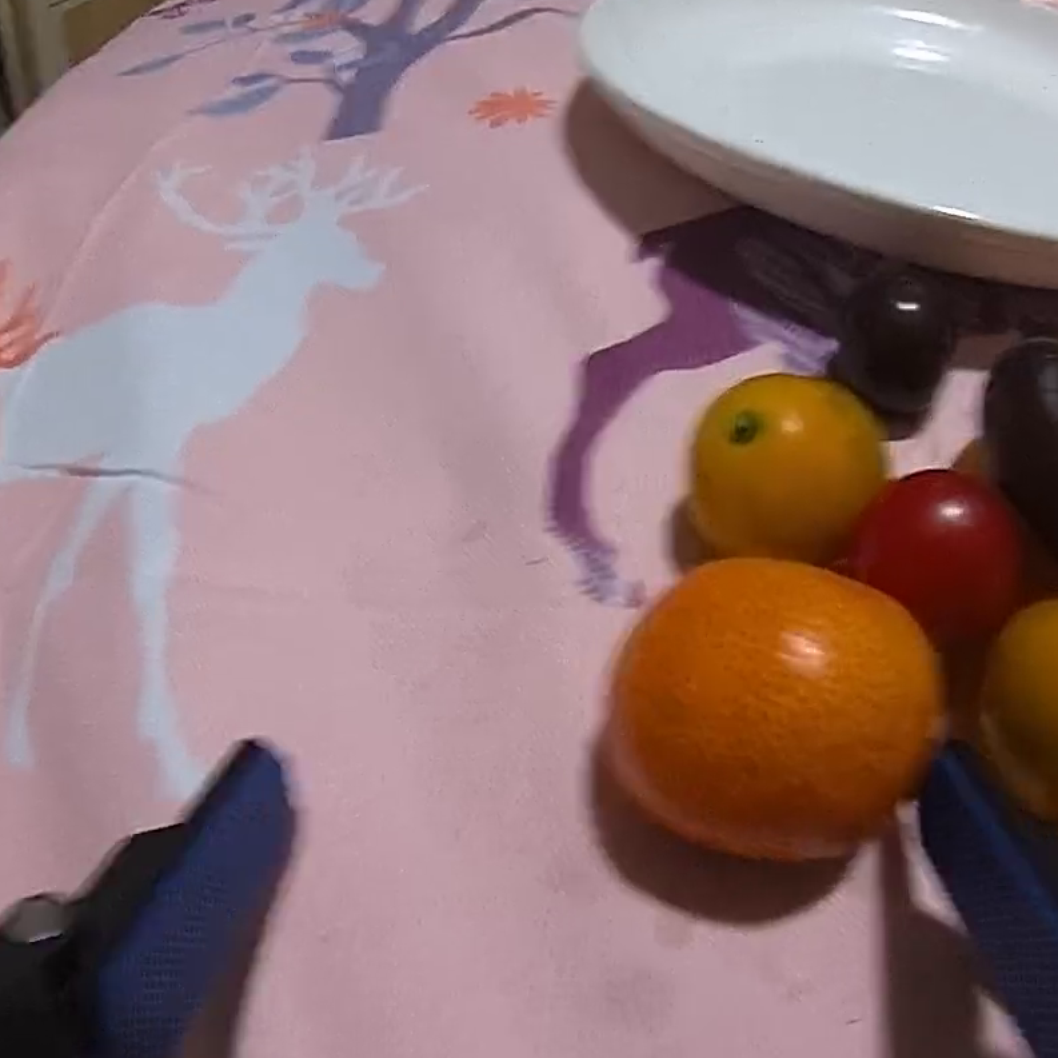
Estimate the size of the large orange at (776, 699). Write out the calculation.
True span ≈ 4.0 cm
Endpoints: (716, 851), (829, 569)
Span in the image = √((829 - 716)² + (851 - 569)²) = 304 px
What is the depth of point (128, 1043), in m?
0.060
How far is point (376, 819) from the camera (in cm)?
12.5
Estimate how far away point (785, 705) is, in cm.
9.4
